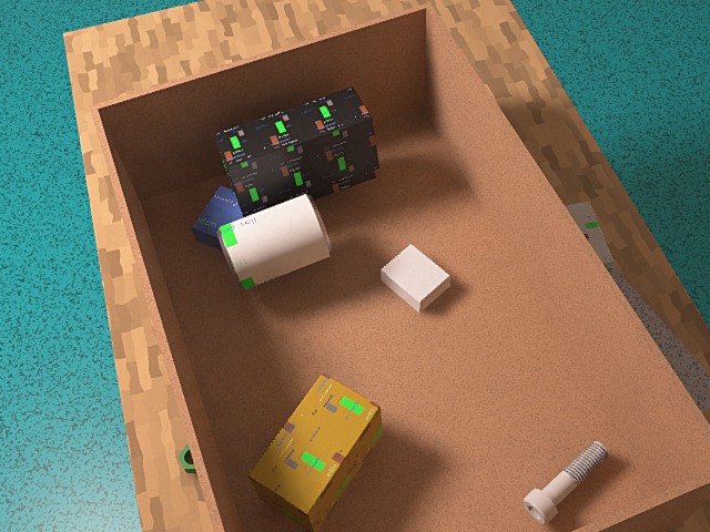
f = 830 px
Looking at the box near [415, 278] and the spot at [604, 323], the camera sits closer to the spot at [604, 323].
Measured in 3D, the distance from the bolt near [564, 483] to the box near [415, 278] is 271 mm.
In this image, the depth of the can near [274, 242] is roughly 881 mm.
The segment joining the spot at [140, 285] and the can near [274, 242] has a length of 196 mm.
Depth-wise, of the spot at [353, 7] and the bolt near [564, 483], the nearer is the bolt near [564, 483].
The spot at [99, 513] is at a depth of 1514 mm.
